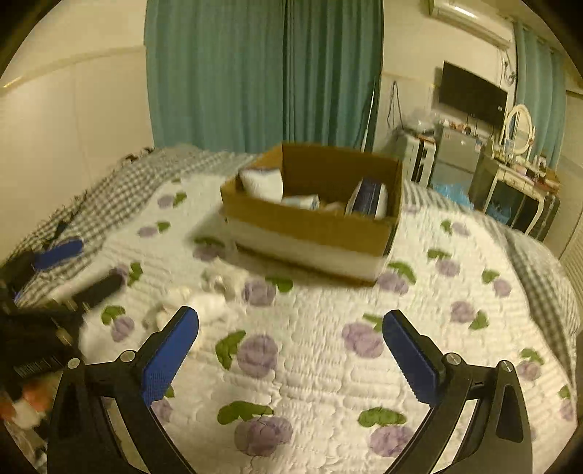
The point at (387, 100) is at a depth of 159.2 centimeters.
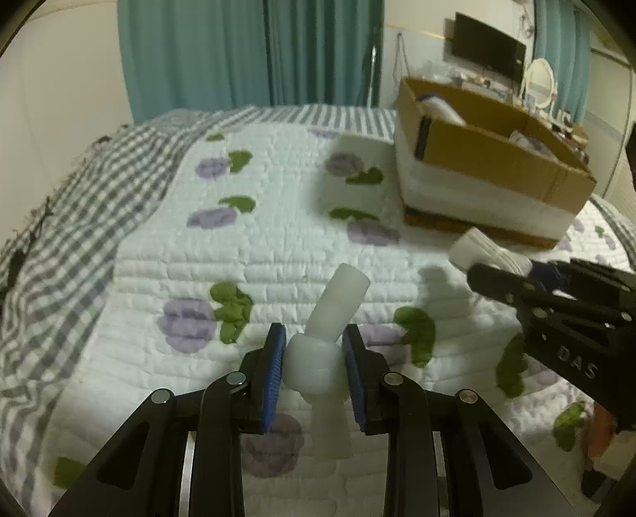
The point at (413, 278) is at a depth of 17.5 centimeters.
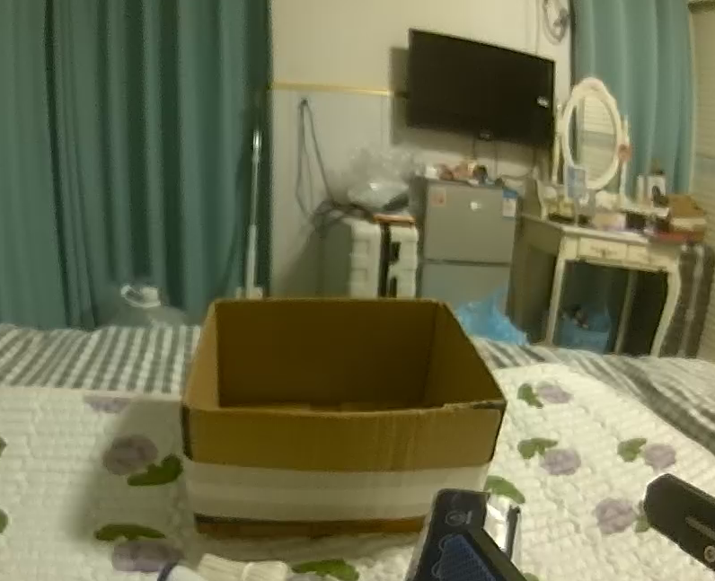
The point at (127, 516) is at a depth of 36.7 centimeters.
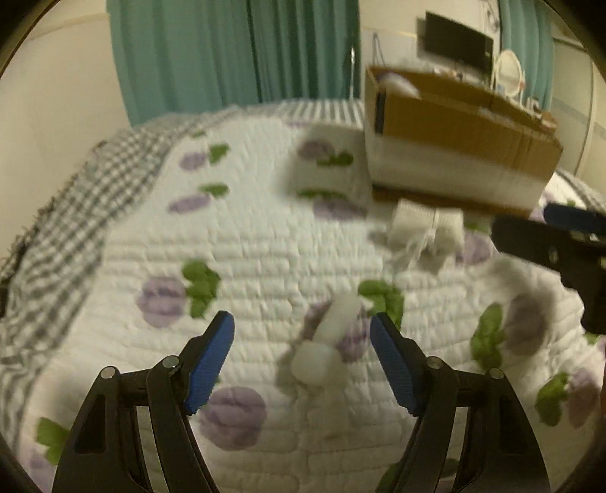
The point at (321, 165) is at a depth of 26.0 centimeters.
